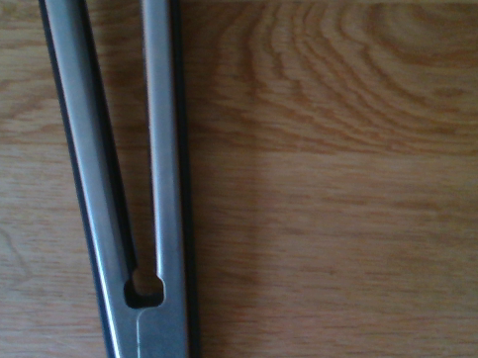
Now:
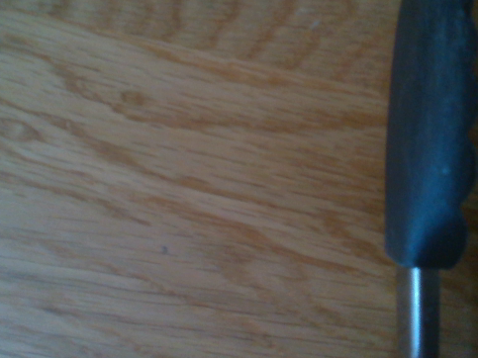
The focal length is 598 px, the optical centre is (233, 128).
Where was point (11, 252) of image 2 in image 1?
out of view
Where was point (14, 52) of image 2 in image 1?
out of view
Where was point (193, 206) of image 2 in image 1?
out of view
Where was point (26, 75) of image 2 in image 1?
out of view
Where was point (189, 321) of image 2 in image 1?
out of view
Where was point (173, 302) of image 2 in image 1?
out of view
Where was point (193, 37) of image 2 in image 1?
out of view
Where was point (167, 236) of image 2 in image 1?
out of view
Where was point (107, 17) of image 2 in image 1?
out of view
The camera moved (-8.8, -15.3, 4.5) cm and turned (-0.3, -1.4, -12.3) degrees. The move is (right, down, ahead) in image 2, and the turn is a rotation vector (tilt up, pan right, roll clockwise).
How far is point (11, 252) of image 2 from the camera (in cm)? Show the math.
In image 1: out of view, so can't triangulate
Estimated depth: about 15.8 cm
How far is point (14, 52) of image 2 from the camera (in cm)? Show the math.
In image 1: out of view, so can't triangulate
Estimated depth: about 15.9 cm
